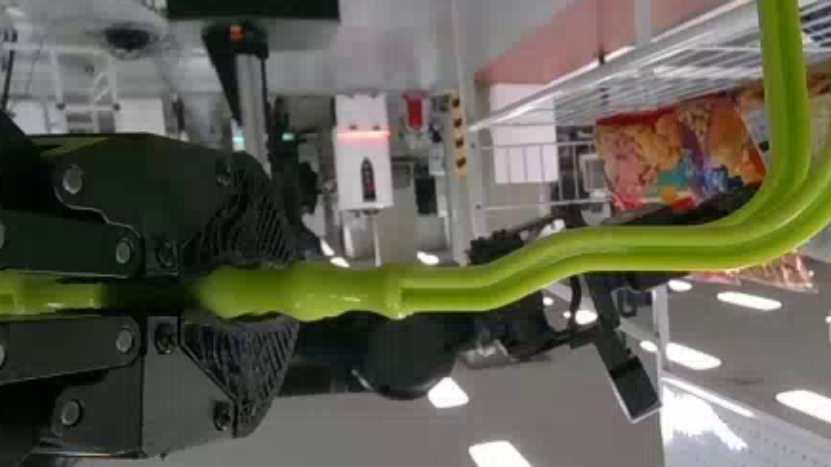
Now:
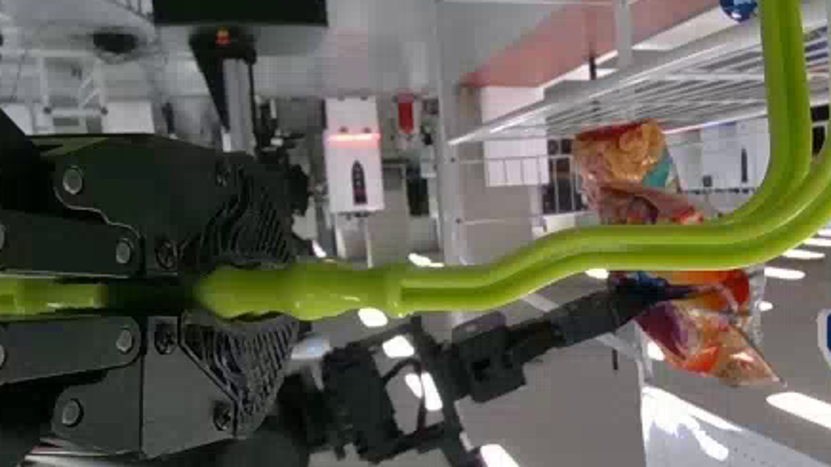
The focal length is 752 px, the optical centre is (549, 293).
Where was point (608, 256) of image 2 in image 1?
moved
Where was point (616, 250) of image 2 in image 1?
moved
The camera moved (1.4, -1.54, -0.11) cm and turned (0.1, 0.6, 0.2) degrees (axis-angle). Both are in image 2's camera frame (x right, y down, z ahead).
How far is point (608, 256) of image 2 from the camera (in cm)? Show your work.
Match in image 1: it moved, so can't triangulate
Depth by eye ~ 16.7 cm
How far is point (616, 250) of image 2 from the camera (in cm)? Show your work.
Match in image 1: it moved, so can't triangulate
Depth by eye ~ 16.5 cm
